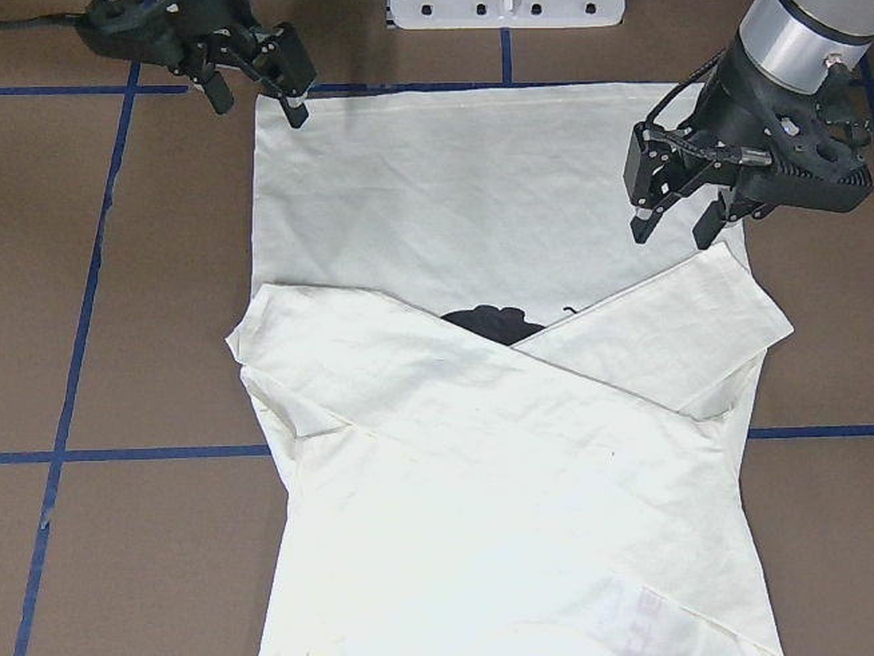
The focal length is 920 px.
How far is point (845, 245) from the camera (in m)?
0.933
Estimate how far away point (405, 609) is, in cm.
76.7
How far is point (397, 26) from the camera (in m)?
1.018
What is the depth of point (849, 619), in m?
0.782
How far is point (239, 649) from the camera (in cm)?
75.3
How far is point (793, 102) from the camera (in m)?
0.556
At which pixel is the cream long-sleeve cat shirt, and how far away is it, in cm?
(503, 470), 81.6 cm
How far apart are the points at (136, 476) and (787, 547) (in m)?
0.574
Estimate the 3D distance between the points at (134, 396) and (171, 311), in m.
0.087
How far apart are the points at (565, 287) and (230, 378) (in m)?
0.323
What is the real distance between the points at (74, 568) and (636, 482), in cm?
48.1
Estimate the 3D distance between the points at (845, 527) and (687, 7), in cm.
60.7
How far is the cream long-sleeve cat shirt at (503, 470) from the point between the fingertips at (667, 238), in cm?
25.6
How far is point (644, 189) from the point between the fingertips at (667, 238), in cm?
8.0
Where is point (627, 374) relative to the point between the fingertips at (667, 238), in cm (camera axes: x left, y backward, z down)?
2.4, -13.8, 11.5
